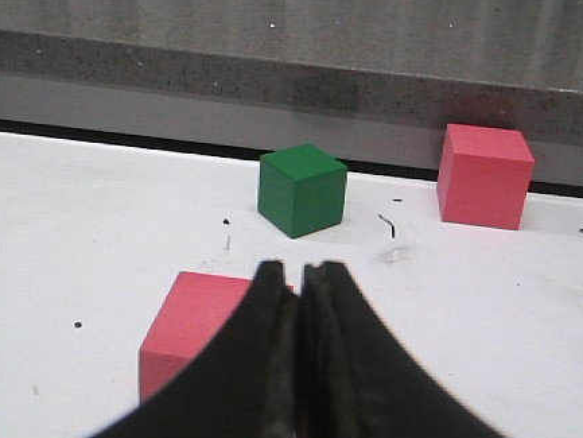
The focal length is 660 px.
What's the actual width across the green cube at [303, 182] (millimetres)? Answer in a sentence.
Measured across, the green cube at [303, 182] comes to 65 mm.
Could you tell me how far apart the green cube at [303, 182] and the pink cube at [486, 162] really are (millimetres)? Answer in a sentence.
Between the green cube at [303, 182] and the pink cube at [486, 162], the distance is 141 mm.
